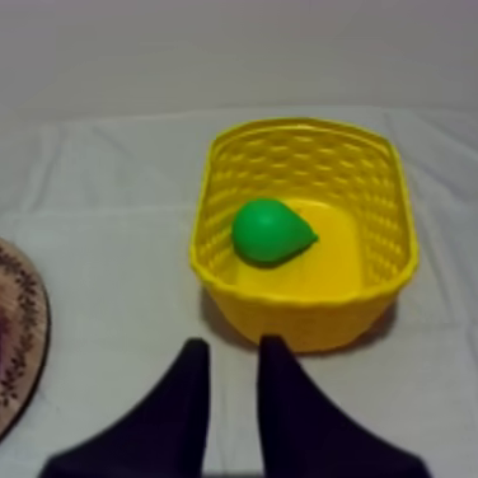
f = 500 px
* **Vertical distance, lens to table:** 15 in
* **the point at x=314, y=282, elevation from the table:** 0 in
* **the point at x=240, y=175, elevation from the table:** 2 in
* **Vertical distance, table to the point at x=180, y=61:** 3 in
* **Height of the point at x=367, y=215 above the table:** 1 in
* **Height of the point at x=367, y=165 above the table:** 3 in
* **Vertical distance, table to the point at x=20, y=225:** 0 in
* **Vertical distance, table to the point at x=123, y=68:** 3 in
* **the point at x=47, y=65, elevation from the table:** 4 in
